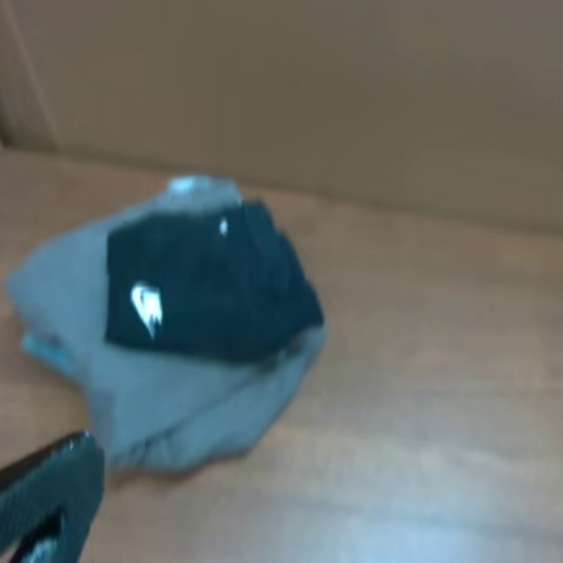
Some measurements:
* **end effector tip to the black cloth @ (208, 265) distance:** 43 centimeters
* **remaining gripper advance to the grey garment @ (183, 408):** 29 centimeters
* **the grey garment @ (183, 408) lateral position vs fingertips:** 15 centimeters left
